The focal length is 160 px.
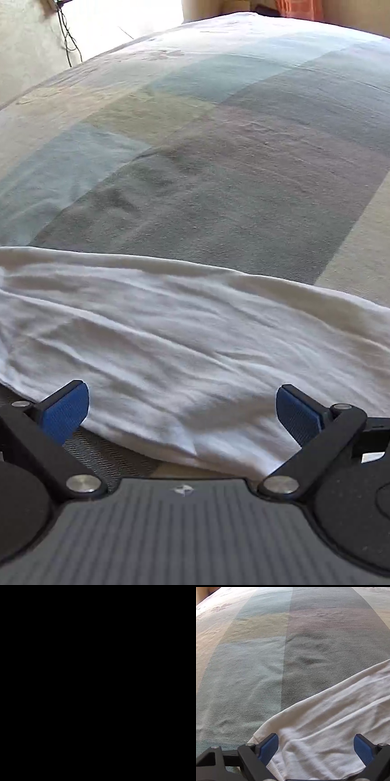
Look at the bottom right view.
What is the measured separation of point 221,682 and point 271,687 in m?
0.104

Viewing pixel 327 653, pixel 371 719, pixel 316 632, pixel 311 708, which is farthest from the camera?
pixel 316 632

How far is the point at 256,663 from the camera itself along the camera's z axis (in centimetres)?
28.9

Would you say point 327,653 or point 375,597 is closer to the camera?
point 327,653

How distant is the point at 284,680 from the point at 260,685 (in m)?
0.040

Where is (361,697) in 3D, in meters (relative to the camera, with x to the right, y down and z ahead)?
(0.094, 0.018, 0.205)

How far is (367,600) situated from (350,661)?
33.0 cm

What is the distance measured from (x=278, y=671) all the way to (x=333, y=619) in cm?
20.7

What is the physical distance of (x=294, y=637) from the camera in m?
0.327

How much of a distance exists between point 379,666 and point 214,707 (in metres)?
0.280

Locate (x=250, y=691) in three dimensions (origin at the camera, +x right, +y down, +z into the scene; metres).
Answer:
(-0.068, 0.010, 0.248)

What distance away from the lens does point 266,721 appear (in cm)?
20.2

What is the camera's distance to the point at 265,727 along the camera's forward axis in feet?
0.645

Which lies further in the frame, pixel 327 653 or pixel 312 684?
pixel 327 653

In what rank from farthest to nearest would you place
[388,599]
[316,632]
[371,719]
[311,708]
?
[388,599]
[316,632]
[311,708]
[371,719]

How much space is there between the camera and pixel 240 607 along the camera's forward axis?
1.739 feet

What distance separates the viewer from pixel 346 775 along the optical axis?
144 mm

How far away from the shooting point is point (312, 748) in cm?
17.3

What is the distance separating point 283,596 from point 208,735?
0.513 m

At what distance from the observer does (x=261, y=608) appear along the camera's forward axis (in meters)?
0.471

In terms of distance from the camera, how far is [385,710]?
0.604 feet

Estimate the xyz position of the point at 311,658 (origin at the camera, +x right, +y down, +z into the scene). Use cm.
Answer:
(3.3, -4.6, 27.6)

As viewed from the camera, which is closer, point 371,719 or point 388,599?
point 371,719
